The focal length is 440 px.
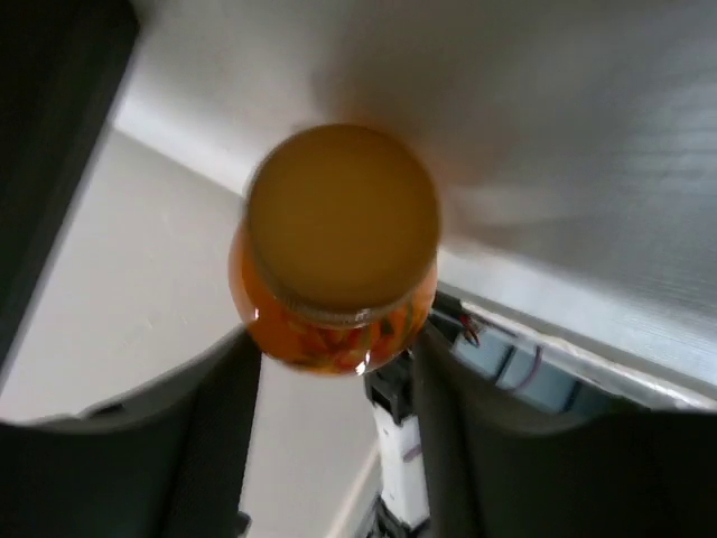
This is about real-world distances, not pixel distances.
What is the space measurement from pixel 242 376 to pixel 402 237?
4.8 cm

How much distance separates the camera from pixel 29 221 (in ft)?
0.321

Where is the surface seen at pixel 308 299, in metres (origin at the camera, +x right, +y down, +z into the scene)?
(-0.010, 0.005, 0.091)

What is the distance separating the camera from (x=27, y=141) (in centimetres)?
8.5

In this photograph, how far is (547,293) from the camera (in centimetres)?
18.9

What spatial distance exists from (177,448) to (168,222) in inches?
28.28

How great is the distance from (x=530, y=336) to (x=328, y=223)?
1.126ft

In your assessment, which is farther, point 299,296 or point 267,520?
point 267,520

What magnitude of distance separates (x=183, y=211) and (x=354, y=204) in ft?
2.284

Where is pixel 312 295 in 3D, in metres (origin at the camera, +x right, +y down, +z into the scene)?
(-0.010, 0.004, 0.091)

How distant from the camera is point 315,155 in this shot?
9.6cm

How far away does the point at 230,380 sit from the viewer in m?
0.092

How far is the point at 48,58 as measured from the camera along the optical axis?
8.3 cm

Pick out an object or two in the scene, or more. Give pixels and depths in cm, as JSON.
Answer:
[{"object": "orange bottle", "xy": [337, 241], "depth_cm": 9.3}]

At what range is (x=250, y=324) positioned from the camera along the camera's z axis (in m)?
0.122

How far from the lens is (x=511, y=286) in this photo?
22.7cm

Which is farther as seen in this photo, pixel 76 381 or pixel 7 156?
pixel 76 381

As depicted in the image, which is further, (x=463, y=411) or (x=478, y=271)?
(x=478, y=271)
